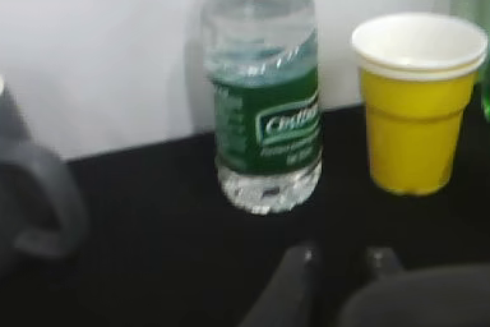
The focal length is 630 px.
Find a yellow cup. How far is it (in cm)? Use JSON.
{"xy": [437, 72], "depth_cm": 30.8}
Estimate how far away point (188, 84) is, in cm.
38.8
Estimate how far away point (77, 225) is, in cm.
27.7
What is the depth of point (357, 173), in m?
0.367
